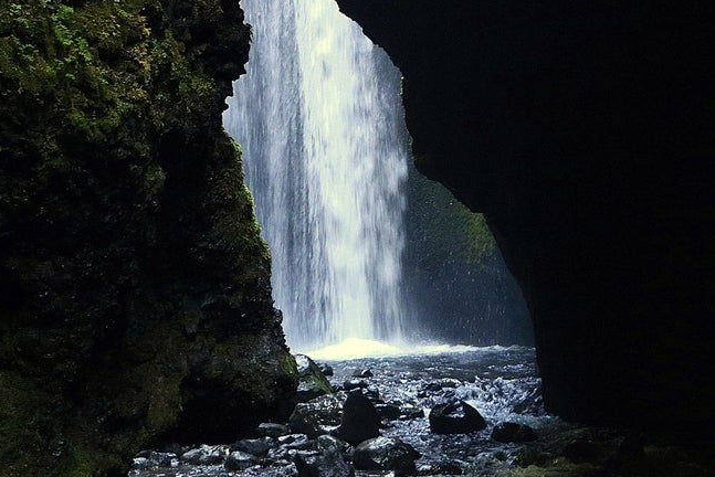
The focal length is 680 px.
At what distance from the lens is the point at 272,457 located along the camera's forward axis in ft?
29.2

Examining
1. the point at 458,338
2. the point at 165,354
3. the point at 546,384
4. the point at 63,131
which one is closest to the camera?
the point at 63,131

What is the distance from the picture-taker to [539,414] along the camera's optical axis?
37.0ft

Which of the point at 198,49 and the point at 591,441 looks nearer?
the point at 198,49

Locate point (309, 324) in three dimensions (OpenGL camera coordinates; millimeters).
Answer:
(-2150, -3846, -30681)

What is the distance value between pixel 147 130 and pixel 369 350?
78.3 feet

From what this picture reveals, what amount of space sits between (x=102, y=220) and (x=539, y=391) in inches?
401

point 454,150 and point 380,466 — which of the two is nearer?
point 380,466

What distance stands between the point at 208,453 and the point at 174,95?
6.02 m

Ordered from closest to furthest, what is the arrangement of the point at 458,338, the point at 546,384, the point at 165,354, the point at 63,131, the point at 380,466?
the point at 63,131 → the point at 165,354 → the point at 380,466 → the point at 546,384 → the point at 458,338

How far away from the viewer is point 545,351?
11.2 meters

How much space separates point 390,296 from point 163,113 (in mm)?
27576

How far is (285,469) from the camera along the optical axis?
8.29 metres

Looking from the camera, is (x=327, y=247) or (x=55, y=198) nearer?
(x=55, y=198)

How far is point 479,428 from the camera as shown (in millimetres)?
10458

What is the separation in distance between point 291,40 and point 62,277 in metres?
31.3

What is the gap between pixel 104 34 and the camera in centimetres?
389

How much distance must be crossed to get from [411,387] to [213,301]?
10.4 metres

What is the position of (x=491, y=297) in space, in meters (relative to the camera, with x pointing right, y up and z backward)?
(5.40, -2.38, -27.69)

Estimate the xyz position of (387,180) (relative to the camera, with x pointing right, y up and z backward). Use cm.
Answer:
(141, 276, -3209)

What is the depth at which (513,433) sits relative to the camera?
9.61 m

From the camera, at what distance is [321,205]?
31914 millimetres

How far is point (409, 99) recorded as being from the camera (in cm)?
1193
